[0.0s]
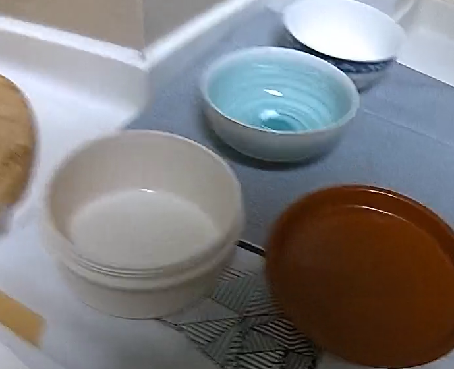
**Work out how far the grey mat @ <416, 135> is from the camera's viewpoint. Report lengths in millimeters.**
465

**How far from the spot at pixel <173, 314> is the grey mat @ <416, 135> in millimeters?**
308

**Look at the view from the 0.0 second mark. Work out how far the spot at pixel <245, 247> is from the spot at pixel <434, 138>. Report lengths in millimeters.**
242

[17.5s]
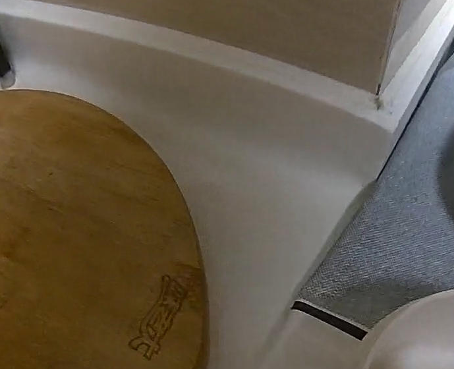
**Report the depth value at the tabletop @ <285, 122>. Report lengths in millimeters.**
243

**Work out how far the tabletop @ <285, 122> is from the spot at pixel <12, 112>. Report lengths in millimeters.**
174

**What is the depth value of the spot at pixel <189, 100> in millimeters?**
268

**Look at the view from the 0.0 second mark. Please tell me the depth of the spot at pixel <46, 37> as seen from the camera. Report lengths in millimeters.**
438

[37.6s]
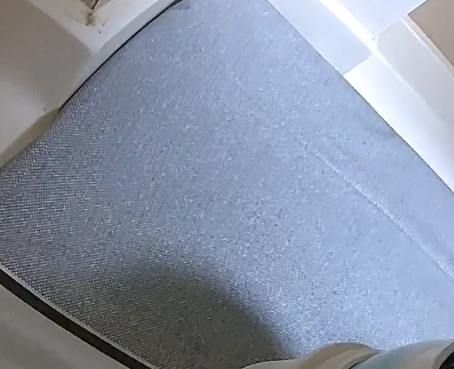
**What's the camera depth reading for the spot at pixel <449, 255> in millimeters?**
399

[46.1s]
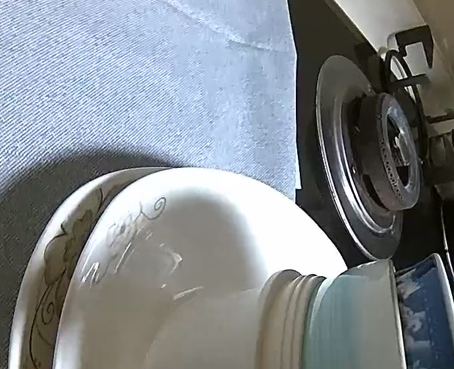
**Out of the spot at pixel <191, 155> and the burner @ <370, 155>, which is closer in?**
spot at pixel <191, 155>

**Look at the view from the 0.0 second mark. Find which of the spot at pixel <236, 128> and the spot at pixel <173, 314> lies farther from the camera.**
spot at pixel <236, 128>

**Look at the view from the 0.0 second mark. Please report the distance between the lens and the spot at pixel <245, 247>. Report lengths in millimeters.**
348

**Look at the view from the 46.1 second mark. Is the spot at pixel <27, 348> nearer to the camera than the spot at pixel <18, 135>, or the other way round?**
spot at pixel <27, 348>

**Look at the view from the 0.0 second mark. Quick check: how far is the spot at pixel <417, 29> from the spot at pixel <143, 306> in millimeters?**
502

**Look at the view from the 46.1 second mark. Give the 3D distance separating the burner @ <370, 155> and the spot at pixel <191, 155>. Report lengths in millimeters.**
214

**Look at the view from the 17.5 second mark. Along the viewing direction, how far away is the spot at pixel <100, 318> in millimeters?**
202

